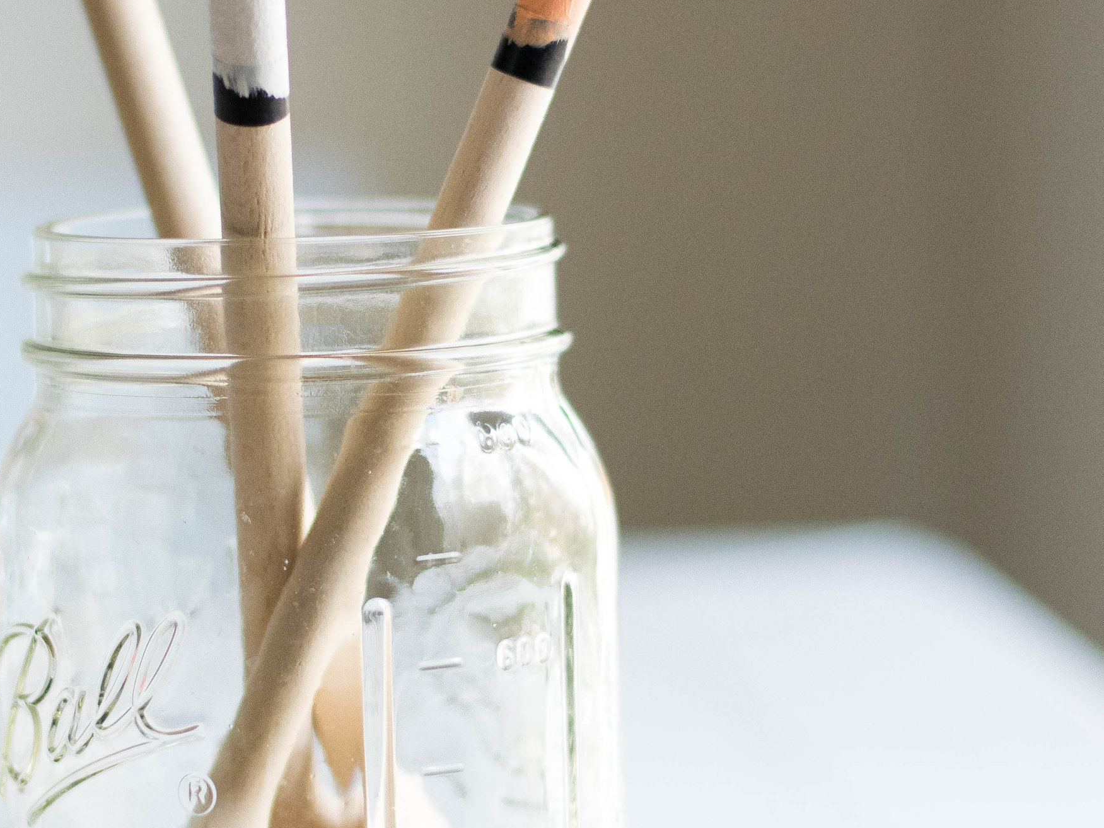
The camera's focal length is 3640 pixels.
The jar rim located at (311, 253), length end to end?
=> 8.2cm
